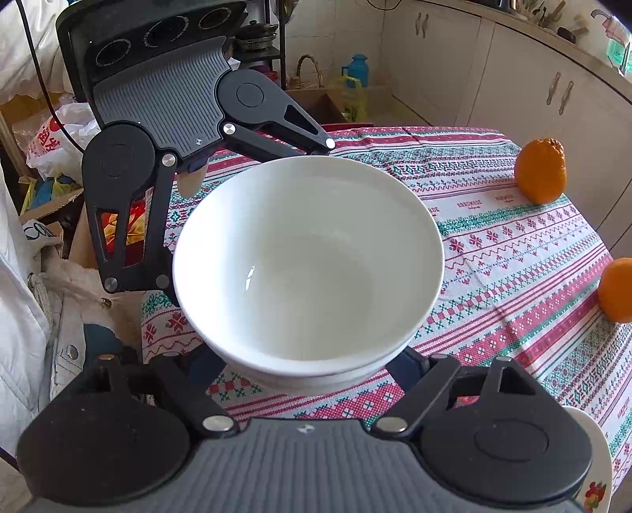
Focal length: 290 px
line length the surface at (225, 391) to the surface at (202, 270):
10.3cm
the surface at (232, 320) distance from viewpoint:
12.7cm
the surface at (416, 256) depth:
11.6cm
lens-to-surface at (486, 355) distance:
19.7cm
the surface at (202, 270) depth estimate:
11.9cm
closest between the surface at (225, 391) and the surface at (234, 142):
The surface at (234, 142)
the surface at (430, 337) z distance from camera:
20.8cm
